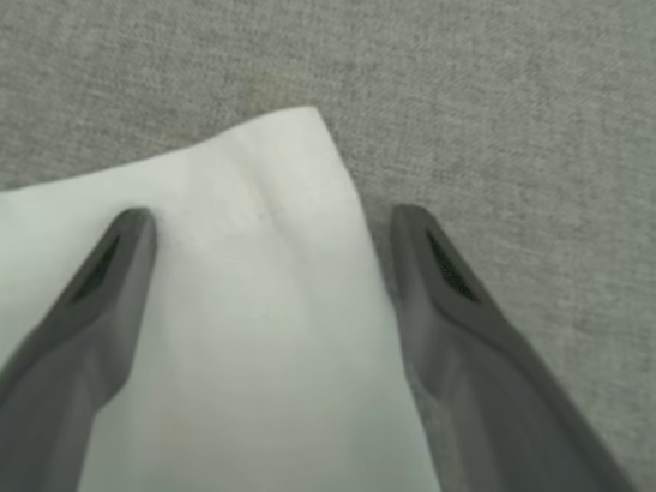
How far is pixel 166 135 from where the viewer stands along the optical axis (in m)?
0.108

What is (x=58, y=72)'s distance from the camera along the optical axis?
4.15 inches

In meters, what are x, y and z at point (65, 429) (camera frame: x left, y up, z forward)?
(0.031, -0.022, 0.069)

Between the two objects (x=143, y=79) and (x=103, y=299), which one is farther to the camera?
(x=143, y=79)

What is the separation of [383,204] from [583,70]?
0.195 feet

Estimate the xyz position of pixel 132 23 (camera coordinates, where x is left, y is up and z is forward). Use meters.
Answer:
(0.039, 0.044, 0.110)

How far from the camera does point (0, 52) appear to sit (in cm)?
10.3

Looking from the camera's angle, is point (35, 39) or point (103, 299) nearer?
point (103, 299)

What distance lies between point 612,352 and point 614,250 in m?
0.020

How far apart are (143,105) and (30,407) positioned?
6.2 centimetres

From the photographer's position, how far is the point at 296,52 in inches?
4.61

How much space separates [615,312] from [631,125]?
1.64 inches

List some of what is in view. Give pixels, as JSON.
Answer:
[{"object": "white sleeve", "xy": [248, 178]}]

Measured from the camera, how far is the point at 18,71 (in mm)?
104

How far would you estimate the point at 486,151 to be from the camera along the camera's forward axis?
123 mm

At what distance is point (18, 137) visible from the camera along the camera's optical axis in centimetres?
10.3

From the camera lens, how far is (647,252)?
12.9cm
